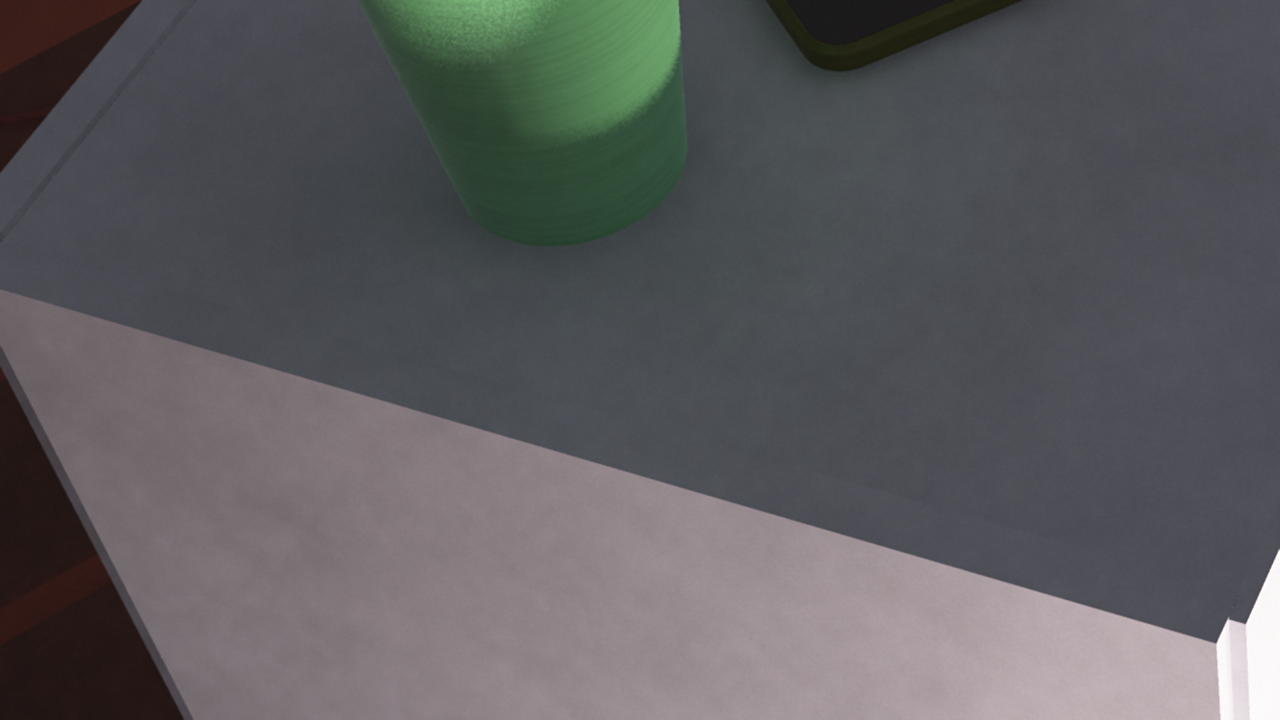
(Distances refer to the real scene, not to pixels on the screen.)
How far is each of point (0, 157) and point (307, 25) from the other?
1460 millimetres

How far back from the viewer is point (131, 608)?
79.9 centimetres

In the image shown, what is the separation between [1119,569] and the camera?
570 mm

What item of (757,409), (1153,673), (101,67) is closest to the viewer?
(1153,673)

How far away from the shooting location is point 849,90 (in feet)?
2.205

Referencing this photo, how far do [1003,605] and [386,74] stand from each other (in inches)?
8.51

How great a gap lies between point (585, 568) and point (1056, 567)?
119mm

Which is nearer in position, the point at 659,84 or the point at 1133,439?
the point at 1133,439

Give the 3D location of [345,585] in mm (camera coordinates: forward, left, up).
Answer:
(710, 71, -54)

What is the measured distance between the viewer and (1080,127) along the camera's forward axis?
2.137 ft

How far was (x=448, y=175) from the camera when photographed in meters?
0.659

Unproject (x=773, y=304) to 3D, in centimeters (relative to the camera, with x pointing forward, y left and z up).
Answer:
(63.3, -2.9, 1.2)

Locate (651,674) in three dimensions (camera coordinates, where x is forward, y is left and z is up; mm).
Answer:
(670, -3, -72)

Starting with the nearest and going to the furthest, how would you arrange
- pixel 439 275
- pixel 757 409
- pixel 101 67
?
pixel 757 409 → pixel 439 275 → pixel 101 67

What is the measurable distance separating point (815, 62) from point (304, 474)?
151 mm

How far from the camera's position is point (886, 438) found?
603mm

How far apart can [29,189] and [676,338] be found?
17.2 cm

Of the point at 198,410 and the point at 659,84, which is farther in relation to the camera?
the point at 198,410

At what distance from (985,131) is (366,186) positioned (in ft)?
0.469

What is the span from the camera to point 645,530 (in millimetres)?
623

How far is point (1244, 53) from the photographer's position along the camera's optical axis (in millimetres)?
657

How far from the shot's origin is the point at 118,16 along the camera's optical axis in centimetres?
221.0
